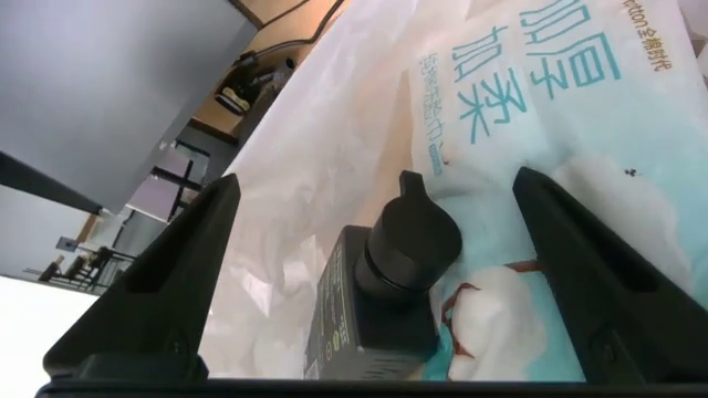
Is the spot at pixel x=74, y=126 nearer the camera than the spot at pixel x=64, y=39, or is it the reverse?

The spot at pixel x=64, y=39 is closer to the camera.

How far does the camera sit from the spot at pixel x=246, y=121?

Maybe 65.9 cm.

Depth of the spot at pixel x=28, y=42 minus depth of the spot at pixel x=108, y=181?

Estimated -19.3 cm.

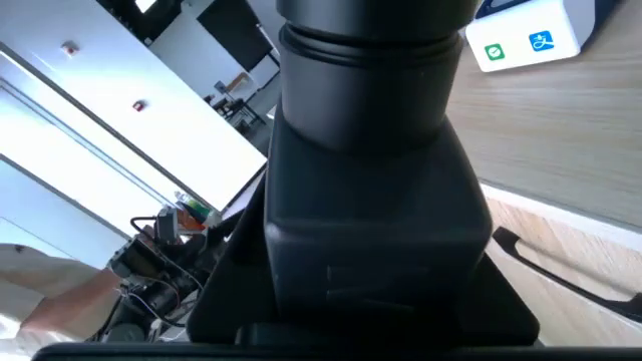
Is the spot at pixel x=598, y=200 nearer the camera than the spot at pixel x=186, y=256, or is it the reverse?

The spot at pixel x=598, y=200 is closer to the camera.

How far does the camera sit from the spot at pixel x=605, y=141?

Maybe 24.1 cm.

